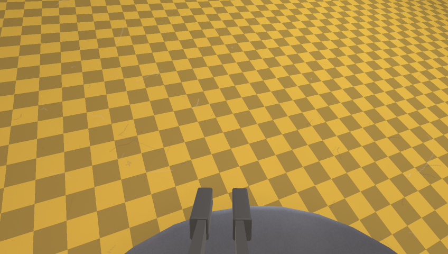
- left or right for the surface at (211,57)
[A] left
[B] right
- A
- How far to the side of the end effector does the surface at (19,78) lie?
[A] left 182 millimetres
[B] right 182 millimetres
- A
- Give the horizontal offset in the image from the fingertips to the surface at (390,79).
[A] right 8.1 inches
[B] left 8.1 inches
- A
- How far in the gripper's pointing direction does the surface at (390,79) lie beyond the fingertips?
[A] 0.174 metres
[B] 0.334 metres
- A
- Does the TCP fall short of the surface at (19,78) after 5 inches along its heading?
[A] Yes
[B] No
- B
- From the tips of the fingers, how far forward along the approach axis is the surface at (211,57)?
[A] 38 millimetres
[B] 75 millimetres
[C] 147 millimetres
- C
